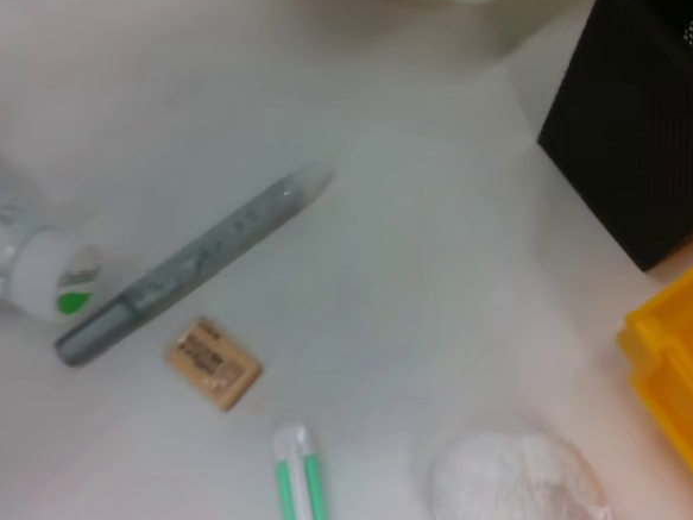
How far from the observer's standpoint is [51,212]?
0.31 meters

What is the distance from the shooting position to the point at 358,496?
266 mm

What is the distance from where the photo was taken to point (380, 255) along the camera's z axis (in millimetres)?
297

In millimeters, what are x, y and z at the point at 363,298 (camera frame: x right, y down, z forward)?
(7, 15, 291)

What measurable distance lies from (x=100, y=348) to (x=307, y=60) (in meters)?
0.15

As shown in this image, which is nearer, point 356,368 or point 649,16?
point 649,16

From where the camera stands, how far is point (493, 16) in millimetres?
332

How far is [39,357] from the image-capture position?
0.29m

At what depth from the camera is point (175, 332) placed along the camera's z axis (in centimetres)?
29.1

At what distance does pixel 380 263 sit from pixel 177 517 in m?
0.12

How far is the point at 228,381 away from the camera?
27.2 cm

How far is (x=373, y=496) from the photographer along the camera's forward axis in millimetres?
266

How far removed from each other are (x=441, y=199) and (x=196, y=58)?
132 millimetres

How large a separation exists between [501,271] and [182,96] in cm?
16.2

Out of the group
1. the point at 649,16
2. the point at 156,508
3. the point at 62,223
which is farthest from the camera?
the point at 62,223

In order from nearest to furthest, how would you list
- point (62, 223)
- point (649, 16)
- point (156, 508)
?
1. point (649, 16)
2. point (156, 508)
3. point (62, 223)

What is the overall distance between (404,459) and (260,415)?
57 millimetres

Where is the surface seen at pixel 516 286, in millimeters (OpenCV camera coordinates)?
(68, 11, 289)

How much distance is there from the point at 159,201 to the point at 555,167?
169mm

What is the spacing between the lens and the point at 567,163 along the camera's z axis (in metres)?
0.29

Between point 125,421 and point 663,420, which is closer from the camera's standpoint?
point 663,420

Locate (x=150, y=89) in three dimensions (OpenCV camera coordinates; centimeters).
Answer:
(-8.9, -7.8, 33.0)

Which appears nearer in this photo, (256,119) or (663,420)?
(663,420)
